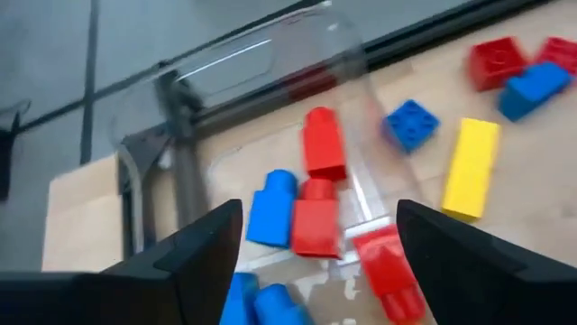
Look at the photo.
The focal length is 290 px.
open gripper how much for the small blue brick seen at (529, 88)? I'd estimate 23 millimeters.
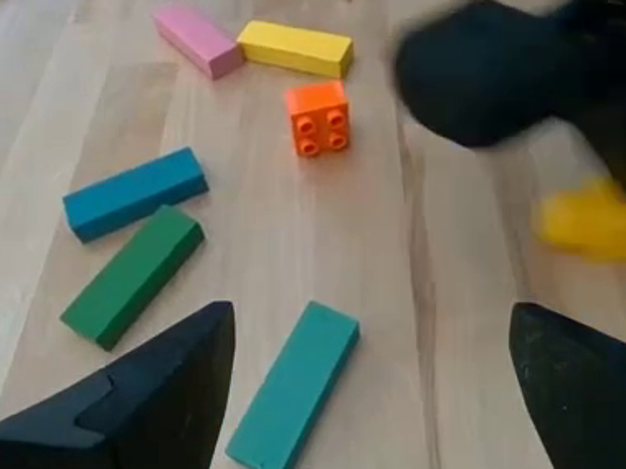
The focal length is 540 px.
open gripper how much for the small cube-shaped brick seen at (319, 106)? I'd estimate 30 millimeters.
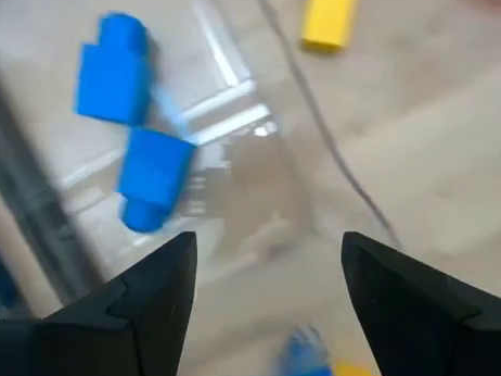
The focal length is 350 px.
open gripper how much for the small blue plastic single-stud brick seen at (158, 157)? I'd estimate 35 millimeters.
